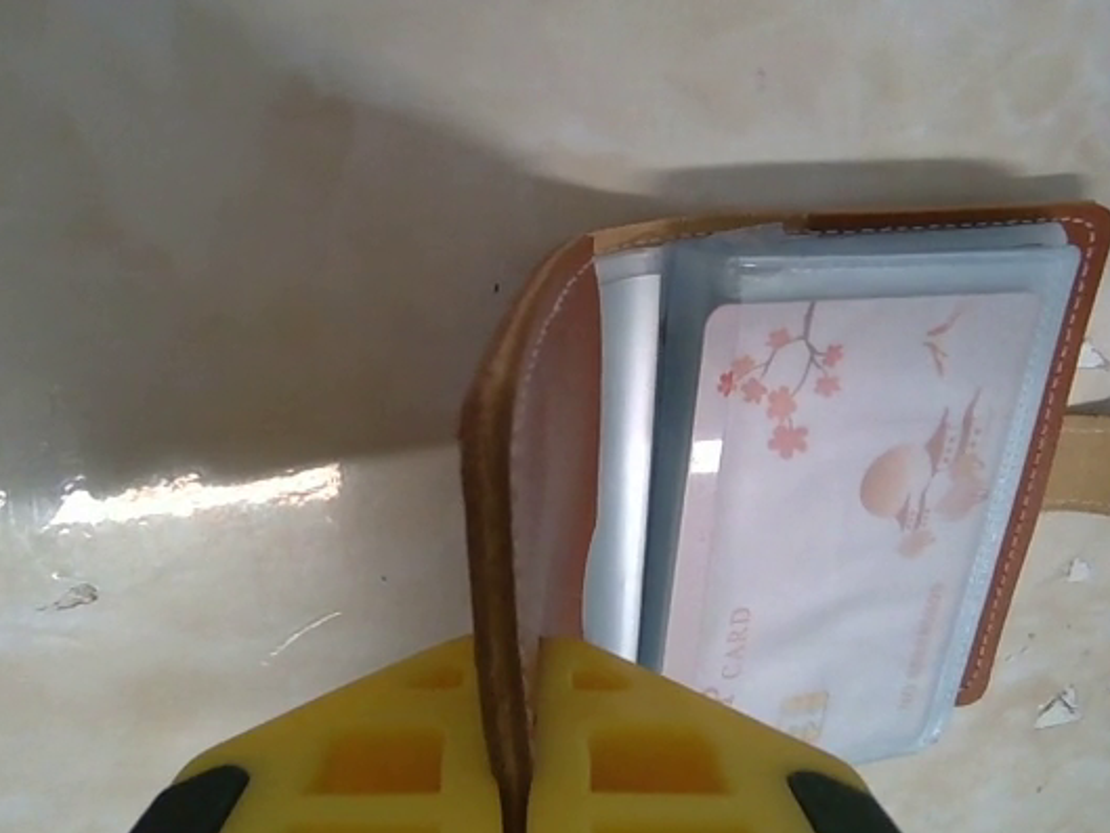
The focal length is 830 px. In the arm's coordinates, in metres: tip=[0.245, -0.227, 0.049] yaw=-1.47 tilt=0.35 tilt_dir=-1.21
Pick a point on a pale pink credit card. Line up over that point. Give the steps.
Pale pink credit card: pixel (852, 420)
Going straight down, the gripper lands at: (434, 520)
Offset right in the picture: about 0.058 m
Offset up in the picture: about 0.017 m
Picture right, in the arm's axes = (cos(yaw), sin(yaw)) = (cos(-1.47), sin(-1.47)) = (0.101, -0.995)
Picture up, in the arm's axes = (-sin(yaw), cos(yaw)) = (0.995, 0.101)
Move = offset right * picture right + offset up * picture up = 0.058 * (0.101, -0.995) + 0.017 * (0.995, 0.101) = (0.023, -0.056) m
Goal = tip + move = (0.245, -0.227) + (0.023, -0.056) = (0.268, -0.283) m
Length of the move = sqrt(0.023^2 + (-0.056)^2) = 0.061 m
Lined up already (within 0.02 m)? 0.061 >= 0.02, so no
